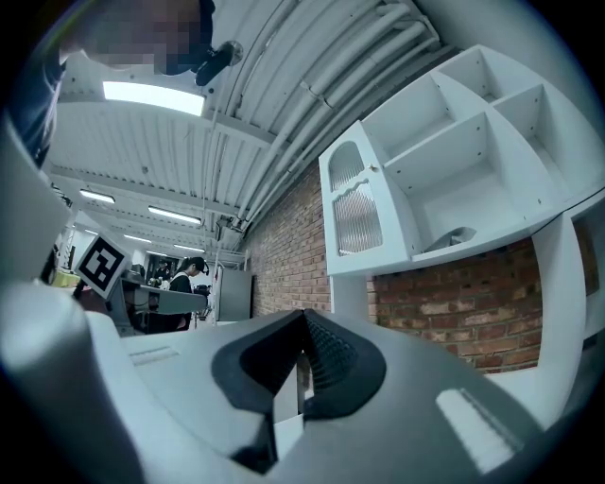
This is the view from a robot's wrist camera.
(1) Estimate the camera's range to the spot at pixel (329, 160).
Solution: Depth: 26 inches.
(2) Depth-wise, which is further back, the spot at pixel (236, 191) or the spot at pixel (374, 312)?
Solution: The spot at pixel (236, 191) is deeper.
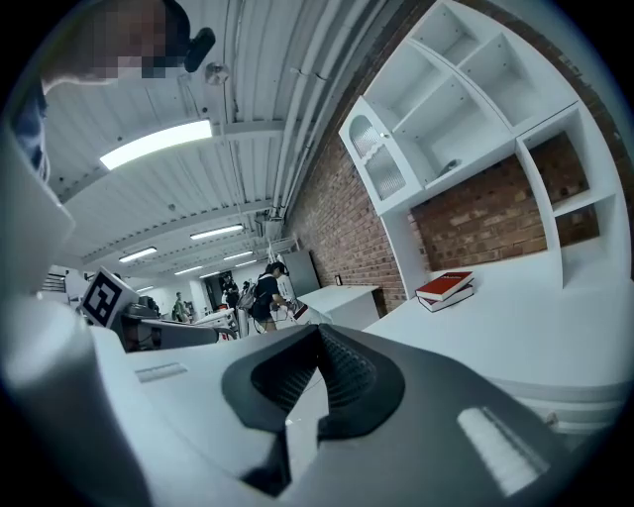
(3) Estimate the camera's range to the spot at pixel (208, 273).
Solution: Depth: 177 inches.
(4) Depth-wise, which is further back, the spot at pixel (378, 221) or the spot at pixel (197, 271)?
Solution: The spot at pixel (197, 271) is deeper.
